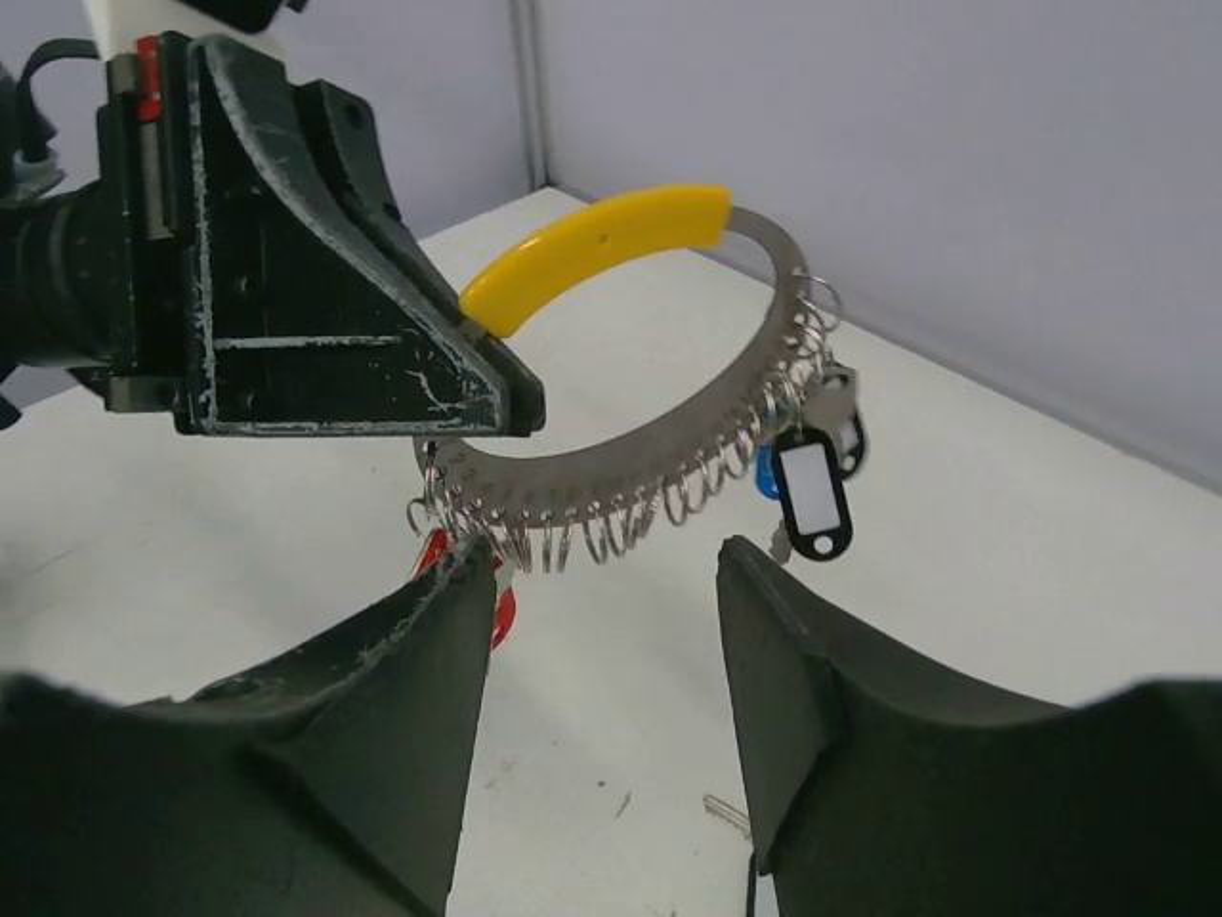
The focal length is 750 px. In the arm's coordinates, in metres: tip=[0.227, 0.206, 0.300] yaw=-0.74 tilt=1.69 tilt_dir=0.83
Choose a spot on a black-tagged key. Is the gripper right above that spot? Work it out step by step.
Black-tagged key: pixel (808, 472)
Spot straight below the gripper: below the picture
Error right in the picture ≈ 0.068 m
Error up in the picture ≈ 0.090 m
Picture right, in the arm's axes = (cos(yaw), sin(yaw)) = (cos(-0.74), sin(-0.74)) = (0.738, -0.674)
Picture up, in the arm's axes = (-sin(yaw), cos(yaw)) = (0.674, 0.738)
Move = error right × picture right + error up × picture up = 0.068 × (0.738, -0.674) + 0.090 × (0.674, 0.738) = (0.111, 0.021) m
Target = tip + move = (0.227, 0.206) + (0.111, 0.021) = (0.338, 0.227) m
Distance to move = √(0.111² + 0.021²) = 0.113 m
Lined up (within 0.02 m)? 0.113 ≥ 0.02, so no
